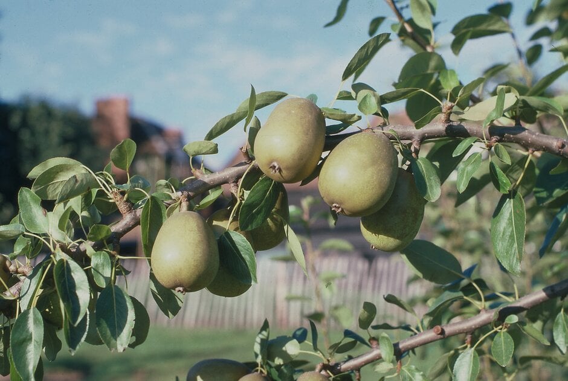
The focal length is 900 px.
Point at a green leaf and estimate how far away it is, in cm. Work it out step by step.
Position in the image: (509, 231)
Edge pixels: (509, 272), (510, 192)
Size in pixels = sqrt((510 - 509)^2 + (272 - 192)^2) = 80 px
Real size ≈ 7.7 cm
Depth = focal length * real size / size in pixels = 900 * 7.7 / 80 = 86.6 cm
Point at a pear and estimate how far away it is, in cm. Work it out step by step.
Position in the image: (359, 174)
Edge pixels: (335, 211), (384, 135)
Size in pixels = sqrt((384 - 335)^2 + (211 - 135)^2) = 90 px
Real size ≈ 7.9 cm
Depth = focal length * real size / size in pixels = 900 * 7.9 / 90 = 79.0 cm
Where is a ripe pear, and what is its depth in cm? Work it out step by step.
Position in the image: (290, 140)
Edge pixels: (275, 180), (307, 99)
Size in pixels = sqrt((307 - 275)^2 + (180 - 99)^2) = 87 px
Real size ≈ 7.6 cm
Depth = focal length * real size / size in pixels = 900 * 7.6 / 87 = 78.6 cm
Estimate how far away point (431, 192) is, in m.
0.79
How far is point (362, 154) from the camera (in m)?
0.78
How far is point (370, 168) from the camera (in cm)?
77.4
